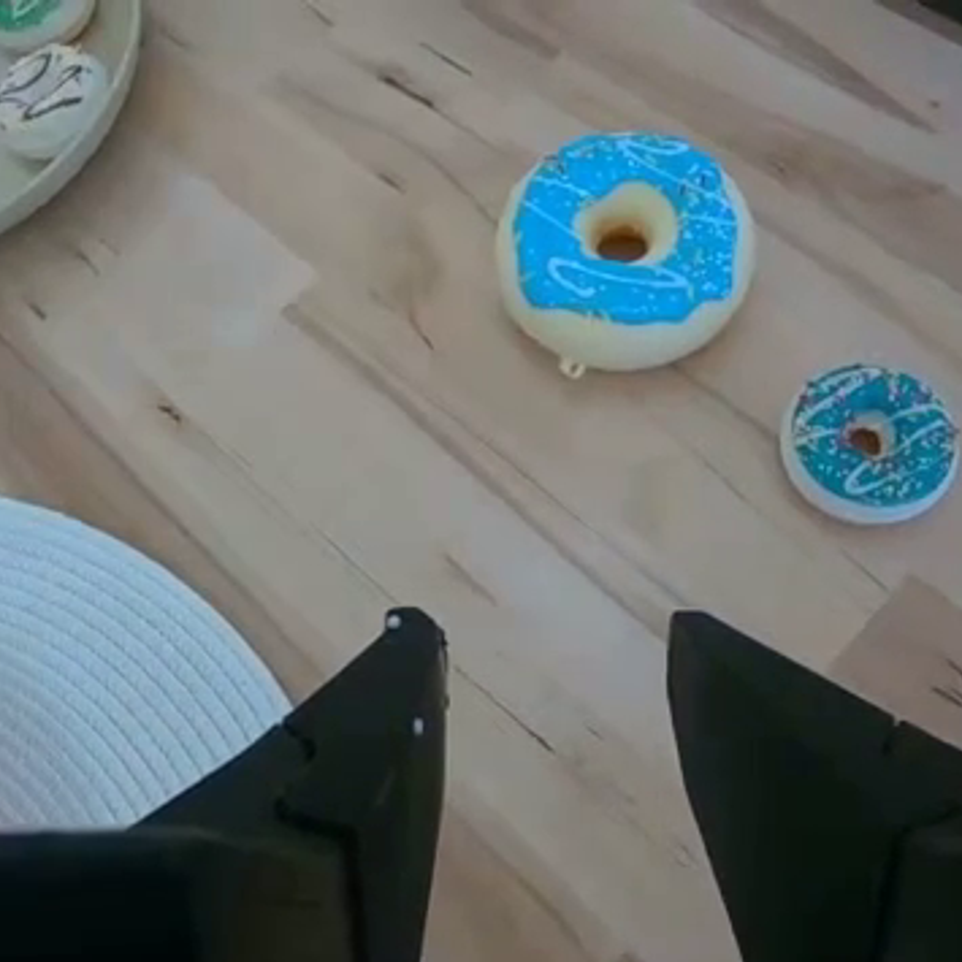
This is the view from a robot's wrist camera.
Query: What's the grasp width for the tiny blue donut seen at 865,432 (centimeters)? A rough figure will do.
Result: Something like 5 centimeters.
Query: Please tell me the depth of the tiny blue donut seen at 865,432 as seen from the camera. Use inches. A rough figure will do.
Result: 10 inches, roughly.
